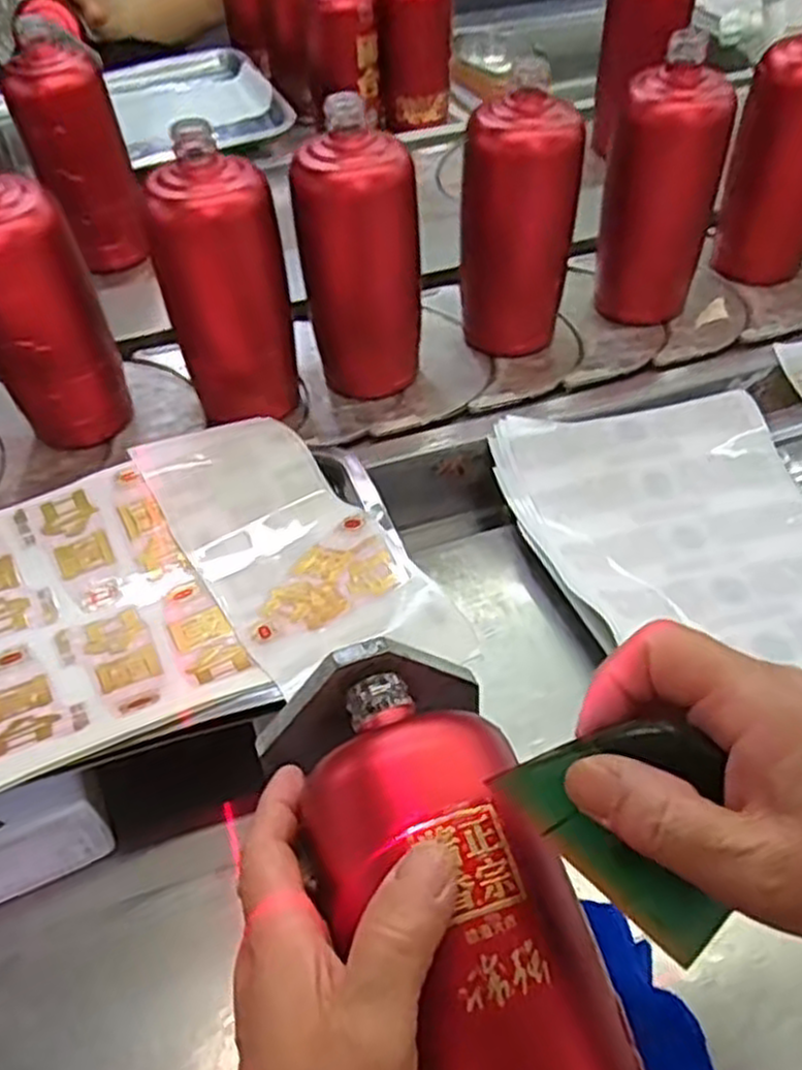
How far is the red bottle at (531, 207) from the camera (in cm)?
59.2
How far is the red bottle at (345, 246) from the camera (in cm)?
56.0
